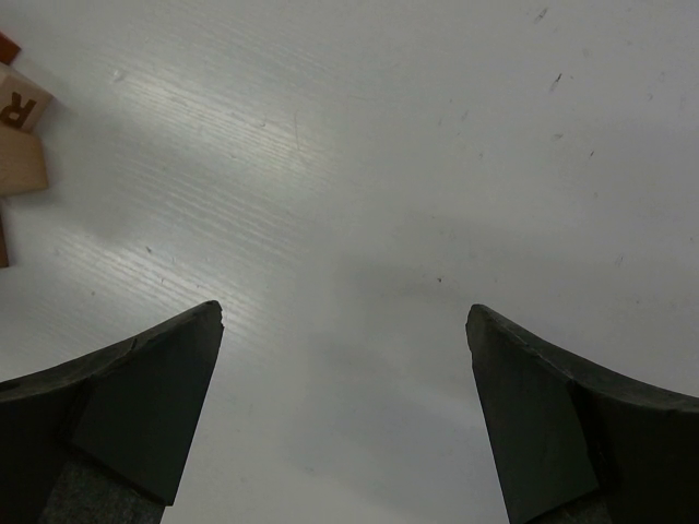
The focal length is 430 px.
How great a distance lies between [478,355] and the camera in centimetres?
13.4

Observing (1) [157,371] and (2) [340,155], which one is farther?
(2) [340,155]

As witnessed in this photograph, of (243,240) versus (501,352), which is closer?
(501,352)

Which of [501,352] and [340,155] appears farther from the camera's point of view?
[340,155]

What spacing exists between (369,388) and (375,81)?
0.168 m

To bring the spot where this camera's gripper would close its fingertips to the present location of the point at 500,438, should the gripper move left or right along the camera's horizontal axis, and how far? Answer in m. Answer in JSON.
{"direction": "right", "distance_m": 0.043}

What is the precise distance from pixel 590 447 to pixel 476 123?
193mm

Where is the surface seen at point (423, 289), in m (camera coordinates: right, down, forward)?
(0.035, 0.016, 0.234)

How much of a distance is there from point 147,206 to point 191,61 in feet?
0.277

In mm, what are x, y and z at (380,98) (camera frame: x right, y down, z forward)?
(12, -87, 232)

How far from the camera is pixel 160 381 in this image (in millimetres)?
105

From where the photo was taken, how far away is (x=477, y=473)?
0.237m

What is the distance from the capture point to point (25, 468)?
0.211 feet

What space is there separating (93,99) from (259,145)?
99 mm

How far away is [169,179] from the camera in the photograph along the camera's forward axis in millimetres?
240

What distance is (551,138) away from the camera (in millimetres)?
228

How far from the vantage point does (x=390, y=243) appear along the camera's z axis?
0.234 meters

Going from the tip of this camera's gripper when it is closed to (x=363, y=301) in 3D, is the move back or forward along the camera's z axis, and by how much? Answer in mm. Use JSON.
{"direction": "forward", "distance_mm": 87}

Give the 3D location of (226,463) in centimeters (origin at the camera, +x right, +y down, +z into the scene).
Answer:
(-7.5, 11.7, 24.4)

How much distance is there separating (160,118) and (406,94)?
138 millimetres

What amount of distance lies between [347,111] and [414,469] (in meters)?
0.201

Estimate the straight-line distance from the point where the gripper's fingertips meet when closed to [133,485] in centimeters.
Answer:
7.8

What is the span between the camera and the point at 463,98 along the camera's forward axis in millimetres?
230

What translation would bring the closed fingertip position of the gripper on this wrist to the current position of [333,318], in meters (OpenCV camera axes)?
(-0.008, 0.014, 0.088)

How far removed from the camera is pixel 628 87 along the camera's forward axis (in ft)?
0.737
